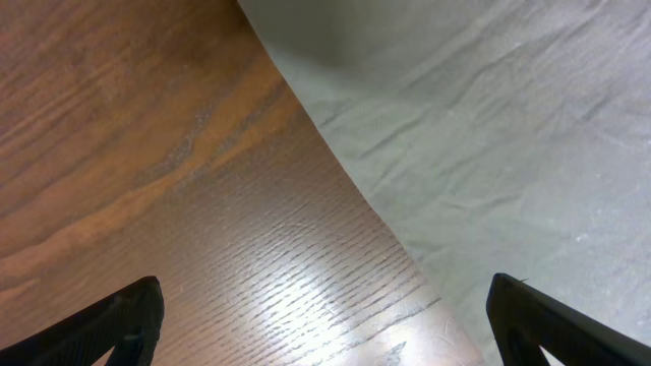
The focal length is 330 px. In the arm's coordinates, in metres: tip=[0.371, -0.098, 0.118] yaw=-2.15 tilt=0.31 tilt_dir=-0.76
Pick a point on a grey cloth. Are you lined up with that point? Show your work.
Grey cloth: pixel (475, 98)
Where the gripper would land: (312, 211)
Error right in the image ~ 0.094 m
Error up in the image ~ 0.071 m
Image right, in the arm's axes = (cos(yaw), sin(yaw)) = (cos(-2.15), sin(-2.15)) = (-0.547, -0.837)
Image up, in the arm's axes = (-sin(yaw), cos(yaw)) = (0.837, -0.547)
Move = error right * image right + error up * image up = 0.094 * (-0.547, -0.837) + 0.071 * (0.837, -0.547) = (0.008, -0.118) m
Target = tip + move = (0.371, -0.098) + (0.008, -0.118) = (0.379, -0.216) m
Distance to move = sqrt(0.008**2 + (-0.118)**2) = 0.118 m
Lined up (within 0.02 m)? 0.118 >= 0.02, so no
